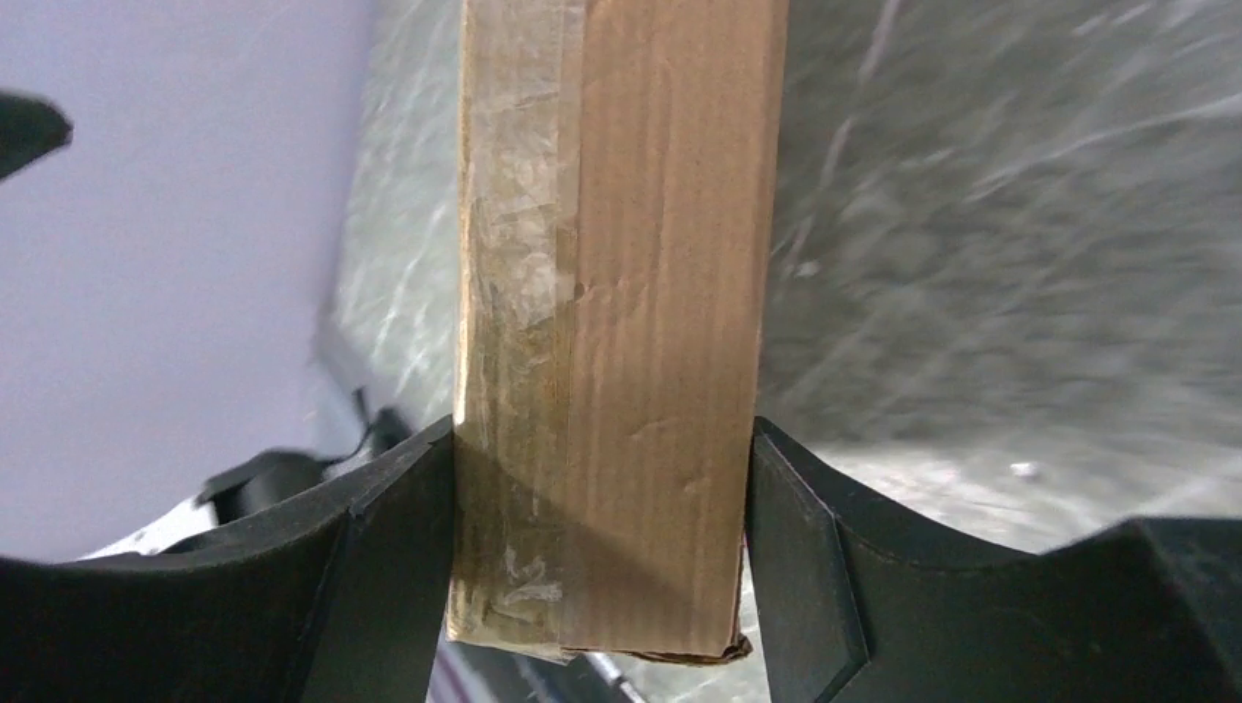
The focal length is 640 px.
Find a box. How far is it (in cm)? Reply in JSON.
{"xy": [623, 91], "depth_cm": 11.9}
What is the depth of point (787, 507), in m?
0.103
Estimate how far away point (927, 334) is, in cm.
23.7
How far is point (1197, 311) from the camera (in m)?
0.183
